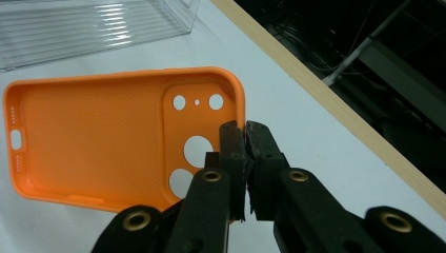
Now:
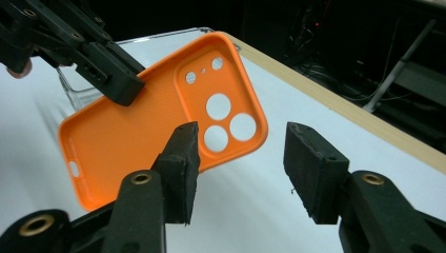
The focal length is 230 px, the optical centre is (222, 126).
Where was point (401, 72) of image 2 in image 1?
[366, 48]
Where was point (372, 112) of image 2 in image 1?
[332, 84]
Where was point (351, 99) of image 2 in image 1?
[317, 68]
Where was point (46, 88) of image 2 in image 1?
out of view
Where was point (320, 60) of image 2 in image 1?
[296, 22]
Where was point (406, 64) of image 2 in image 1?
[373, 42]
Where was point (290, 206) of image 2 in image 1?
hidden
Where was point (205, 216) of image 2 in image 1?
hidden
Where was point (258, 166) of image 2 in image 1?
hidden
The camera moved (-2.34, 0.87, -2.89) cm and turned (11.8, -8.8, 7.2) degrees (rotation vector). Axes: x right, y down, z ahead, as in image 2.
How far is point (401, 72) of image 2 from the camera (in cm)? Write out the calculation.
In image 1: (366, 48)
Lens distortion: small
With the camera's turn undone = (366, 48) rotated by (-11.8, 8.8, -7.2) degrees = (401, 72)
Parallax in x = 401 − 401 = 0 px, too small to triangulate
Depth by eye ≈ 136.8 cm
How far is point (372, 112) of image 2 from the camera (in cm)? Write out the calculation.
In image 1: (332, 84)
Lens distortion: small
With the camera's turn undone = (332, 84) rotated by (-11.8, 8.8, -7.2) degrees = (372, 114)
Parallax in y = 114 − 112 = 2 px, too small to triangulate
Depth by eye ≈ 158.9 cm
